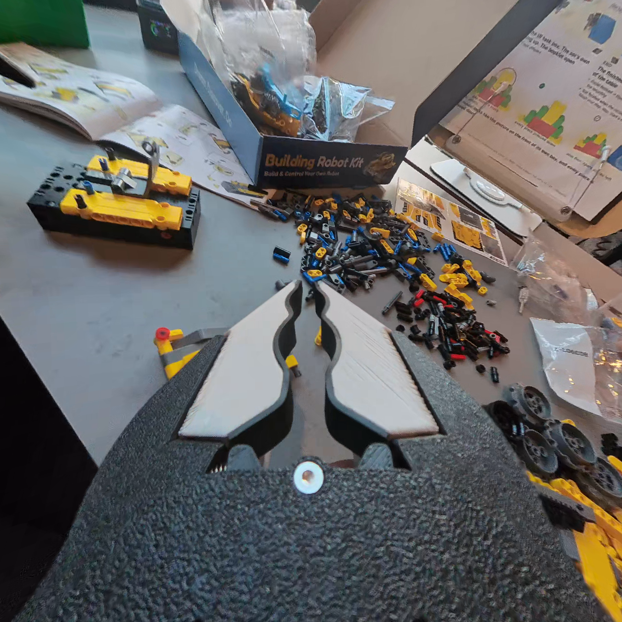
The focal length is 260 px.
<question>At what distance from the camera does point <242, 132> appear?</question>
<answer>Roughly 297 millimetres from the viewpoint.</answer>
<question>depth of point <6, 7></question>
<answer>Estimated at 301 millimetres.</answer>
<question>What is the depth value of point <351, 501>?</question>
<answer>That's 48 millimetres.</answer>
